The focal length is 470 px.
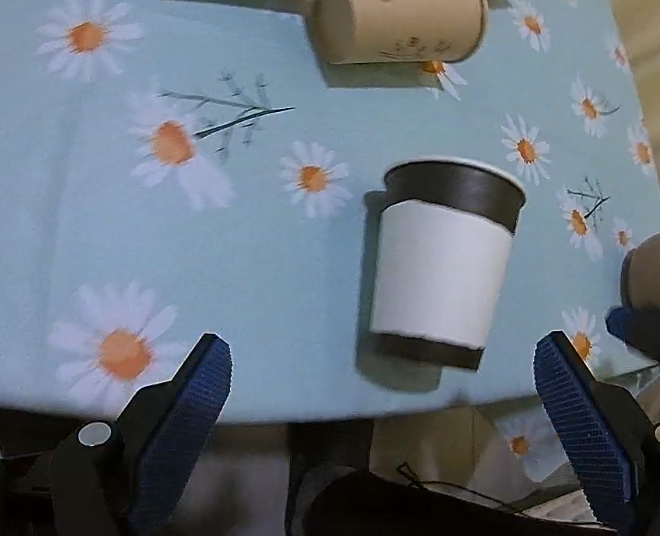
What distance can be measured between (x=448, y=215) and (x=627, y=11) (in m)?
1.096

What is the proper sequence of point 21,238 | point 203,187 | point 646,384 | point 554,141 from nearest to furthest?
point 21,238, point 203,187, point 554,141, point 646,384

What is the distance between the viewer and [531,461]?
506mm

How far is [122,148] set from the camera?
7.84 inches

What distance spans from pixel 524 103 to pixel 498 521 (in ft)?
1.246

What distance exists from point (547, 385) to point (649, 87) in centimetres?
107.4

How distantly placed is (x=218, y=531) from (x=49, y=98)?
57.7 cm

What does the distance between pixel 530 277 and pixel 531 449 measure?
0.317 metres

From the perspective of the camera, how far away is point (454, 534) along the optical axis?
0.384m

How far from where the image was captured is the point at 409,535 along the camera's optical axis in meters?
0.413

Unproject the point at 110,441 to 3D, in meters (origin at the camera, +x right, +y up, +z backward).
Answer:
(-0.042, -0.034, -0.079)

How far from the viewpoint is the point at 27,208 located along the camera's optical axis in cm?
17.6

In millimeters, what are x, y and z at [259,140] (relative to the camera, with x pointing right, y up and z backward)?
(-37, 64, -232)

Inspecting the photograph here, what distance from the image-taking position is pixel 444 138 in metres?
0.289

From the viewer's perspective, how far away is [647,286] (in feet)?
1.072

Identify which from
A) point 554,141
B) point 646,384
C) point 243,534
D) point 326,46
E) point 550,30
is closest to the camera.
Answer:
point 326,46

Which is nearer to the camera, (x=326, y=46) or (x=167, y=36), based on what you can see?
(x=167, y=36)

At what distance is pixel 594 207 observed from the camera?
0.357 metres

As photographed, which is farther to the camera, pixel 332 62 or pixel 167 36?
pixel 332 62

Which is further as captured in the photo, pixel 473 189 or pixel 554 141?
pixel 554 141

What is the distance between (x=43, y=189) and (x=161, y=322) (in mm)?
80

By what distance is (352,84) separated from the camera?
26.3 cm

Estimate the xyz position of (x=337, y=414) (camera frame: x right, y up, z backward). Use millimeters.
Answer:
(3, -73, -226)
